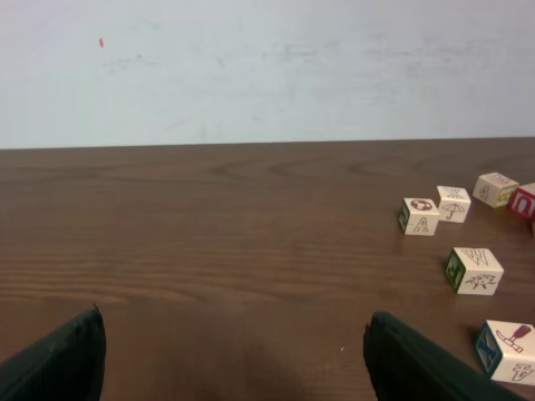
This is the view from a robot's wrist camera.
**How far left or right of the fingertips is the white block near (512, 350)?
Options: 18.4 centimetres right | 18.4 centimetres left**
18.4 centimetres right

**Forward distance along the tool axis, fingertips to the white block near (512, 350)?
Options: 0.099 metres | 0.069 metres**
0.099 metres

